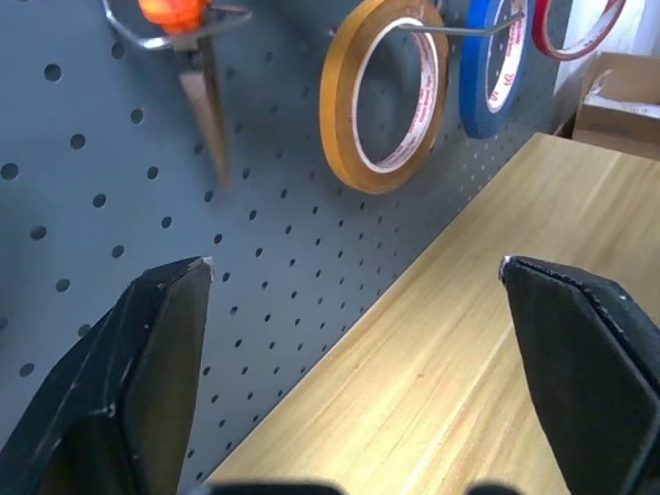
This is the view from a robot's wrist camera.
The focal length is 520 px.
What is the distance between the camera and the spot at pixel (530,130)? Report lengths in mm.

630 mm from the camera.

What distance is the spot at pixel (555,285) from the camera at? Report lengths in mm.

I'd estimate 89 mm.

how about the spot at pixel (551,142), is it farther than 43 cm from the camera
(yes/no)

Yes.

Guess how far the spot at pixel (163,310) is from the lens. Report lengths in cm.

Around 7.7 cm.

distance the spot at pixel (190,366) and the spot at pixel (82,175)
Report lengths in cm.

Around 13.6 cm, point to point.

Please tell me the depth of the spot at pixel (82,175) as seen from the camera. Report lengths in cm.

Roughly 19.5 cm.

